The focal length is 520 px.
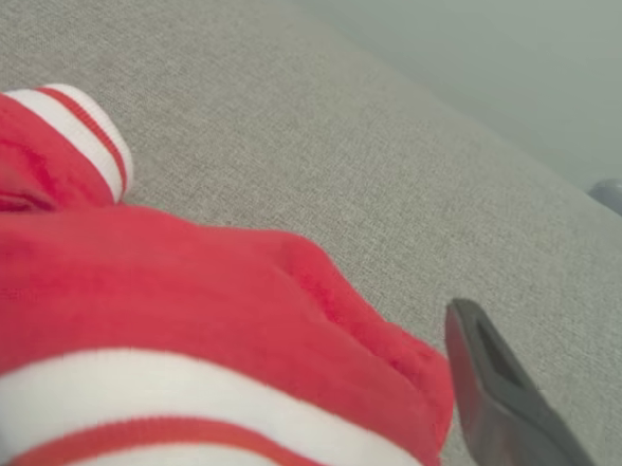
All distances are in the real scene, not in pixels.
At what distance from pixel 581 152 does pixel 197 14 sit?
456 millimetres

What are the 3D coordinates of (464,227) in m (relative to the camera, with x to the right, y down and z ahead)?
(0.065, -0.002, 0.220)

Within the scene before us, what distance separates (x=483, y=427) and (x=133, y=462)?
52 millimetres

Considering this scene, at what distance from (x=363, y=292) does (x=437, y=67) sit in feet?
1.522

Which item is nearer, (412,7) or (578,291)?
(578,291)

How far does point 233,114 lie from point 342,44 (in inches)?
4.10

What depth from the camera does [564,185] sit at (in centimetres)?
28.4

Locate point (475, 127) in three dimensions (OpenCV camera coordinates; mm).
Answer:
(89, -57, 285)

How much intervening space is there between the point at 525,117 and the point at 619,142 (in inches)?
3.83

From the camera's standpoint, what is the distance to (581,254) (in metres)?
0.240

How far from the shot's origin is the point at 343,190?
20.7 cm

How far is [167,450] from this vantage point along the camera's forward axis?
0.225ft

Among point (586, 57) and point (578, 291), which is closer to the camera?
point (578, 291)

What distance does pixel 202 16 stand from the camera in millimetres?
252

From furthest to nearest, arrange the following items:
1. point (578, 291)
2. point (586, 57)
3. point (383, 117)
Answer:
point (586, 57)
point (383, 117)
point (578, 291)

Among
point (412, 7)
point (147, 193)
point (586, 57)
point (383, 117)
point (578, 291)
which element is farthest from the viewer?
point (412, 7)

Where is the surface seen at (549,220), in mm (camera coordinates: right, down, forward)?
(115, -6, 248)

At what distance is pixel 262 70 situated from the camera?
0.240 metres

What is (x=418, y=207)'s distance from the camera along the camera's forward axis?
8.54 inches

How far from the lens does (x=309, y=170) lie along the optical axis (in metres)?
0.207

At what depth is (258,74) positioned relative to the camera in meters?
0.236

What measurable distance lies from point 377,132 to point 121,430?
0.195 meters

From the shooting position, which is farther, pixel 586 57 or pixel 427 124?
pixel 586 57
